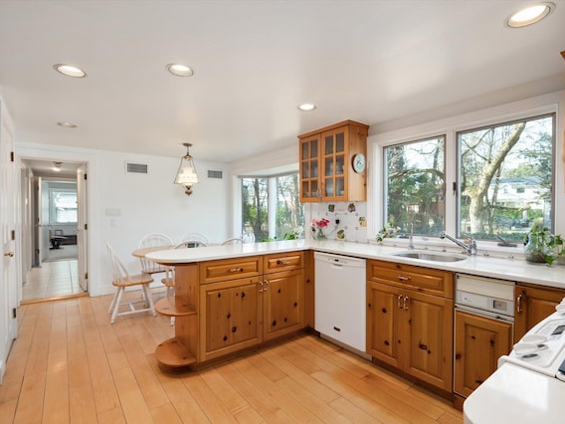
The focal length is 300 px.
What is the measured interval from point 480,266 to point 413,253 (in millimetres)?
772

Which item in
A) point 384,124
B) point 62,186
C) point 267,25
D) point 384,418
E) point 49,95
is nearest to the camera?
point 267,25

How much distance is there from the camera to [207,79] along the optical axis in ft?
6.80

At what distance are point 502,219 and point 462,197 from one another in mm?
349

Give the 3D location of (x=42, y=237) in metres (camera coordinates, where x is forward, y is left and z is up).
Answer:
(7.19, 5.82, -0.61)

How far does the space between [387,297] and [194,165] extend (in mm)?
3996

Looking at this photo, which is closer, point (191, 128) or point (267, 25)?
point (267, 25)

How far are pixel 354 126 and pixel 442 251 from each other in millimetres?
1477

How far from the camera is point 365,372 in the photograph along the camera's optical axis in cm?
234

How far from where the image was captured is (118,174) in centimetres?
449

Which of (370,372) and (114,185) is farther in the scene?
(114,185)

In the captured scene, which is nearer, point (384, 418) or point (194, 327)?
point (384, 418)

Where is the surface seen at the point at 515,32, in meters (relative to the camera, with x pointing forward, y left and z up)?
(1.55, -1.20, 0.93)

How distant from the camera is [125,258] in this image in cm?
455

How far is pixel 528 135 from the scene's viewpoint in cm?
231

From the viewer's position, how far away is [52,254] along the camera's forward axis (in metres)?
8.35

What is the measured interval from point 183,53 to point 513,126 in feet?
8.24

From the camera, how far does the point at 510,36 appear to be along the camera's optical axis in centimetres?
158

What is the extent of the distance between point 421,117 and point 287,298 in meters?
2.13

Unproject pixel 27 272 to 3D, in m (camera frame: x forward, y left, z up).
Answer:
(5.63, 4.84, -1.14)

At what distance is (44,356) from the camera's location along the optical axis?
2.56 meters

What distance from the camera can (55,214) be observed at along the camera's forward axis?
9.27 metres

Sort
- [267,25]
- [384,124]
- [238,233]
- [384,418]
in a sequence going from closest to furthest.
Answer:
1. [267,25]
2. [384,418]
3. [384,124]
4. [238,233]
